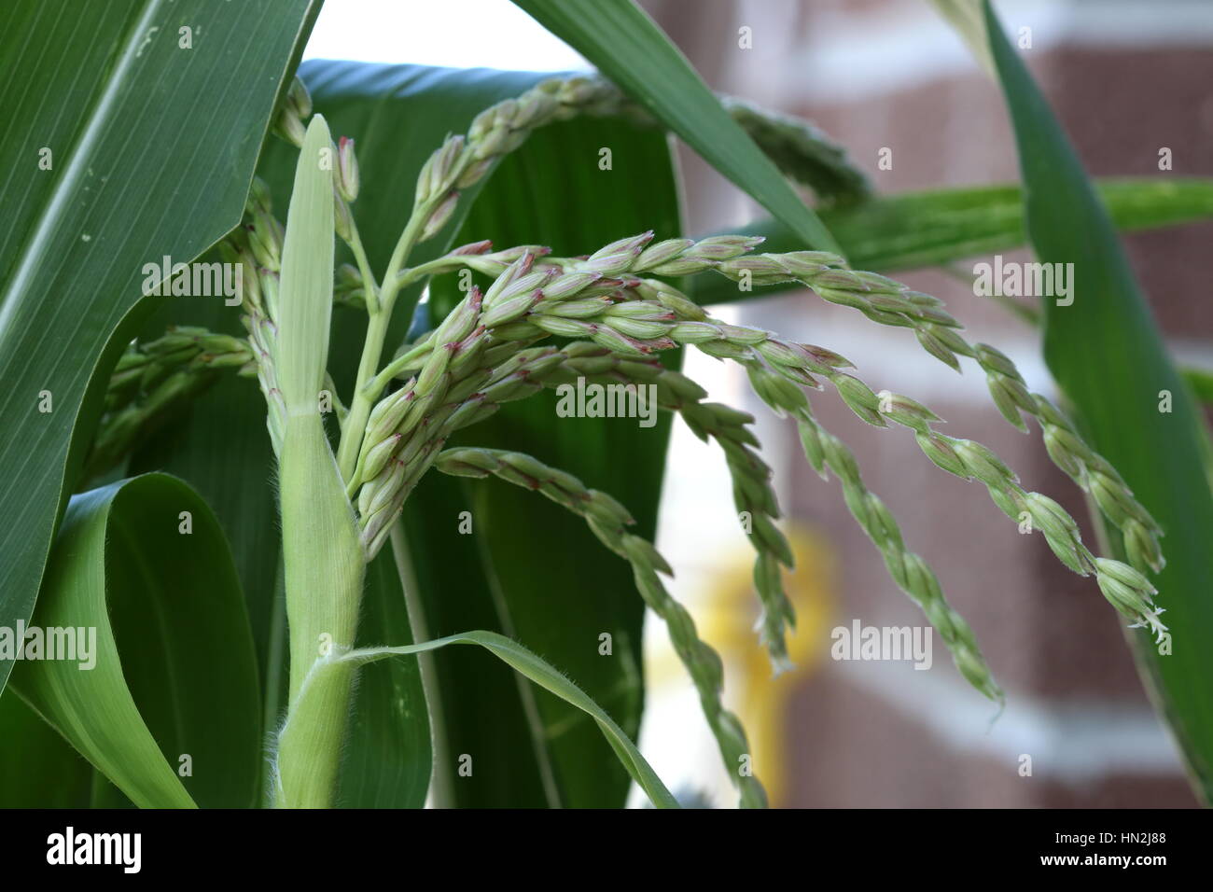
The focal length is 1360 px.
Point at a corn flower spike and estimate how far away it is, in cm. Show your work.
Position in the image: (644, 581)
Edges: (504, 451), (765, 802)
Apparent size = √((765 − 504)² + (802 − 451)²) = 437 px
Physical size ≈ 7.3 cm
Depth = focal length × physical size / apparent size = 1360 × 7.3 / 437 = 22.7 cm
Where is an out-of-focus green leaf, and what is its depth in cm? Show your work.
Position in the image: (149, 647)
Edges: (113, 484), (186, 805)
Apparent size = √((186 − 113)² + (805 − 484)²) = 329 px
Physical size ≈ 5.7 cm
Depth = focal length × physical size / apparent size = 1360 × 5.7 / 329 = 23.6 cm
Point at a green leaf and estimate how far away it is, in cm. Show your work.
Position in the image: (438, 548)
Edges: (468, 74), (547, 802)
Apparent size = √((547 − 468)² + (802 − 74)²) = 732 px
Physical size ≈ 15.1 cm
Depth = focal length × physical size / apparent size = 1360 × 15.1 / 732 = 28.1 cm
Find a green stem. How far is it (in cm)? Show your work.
Position in the image: (315, 614)
Edges: (315, 414), (315, 807)
Apparent size = 807 − 414 = 393 px
Physical size ≈ 5.6 cm
Depth = focal length × physical size / apparent size = 1360 × 5.6 / 393 = 19.4 cm
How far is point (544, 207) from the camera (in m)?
0.293
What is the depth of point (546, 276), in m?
0.195
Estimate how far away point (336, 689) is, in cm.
19.3
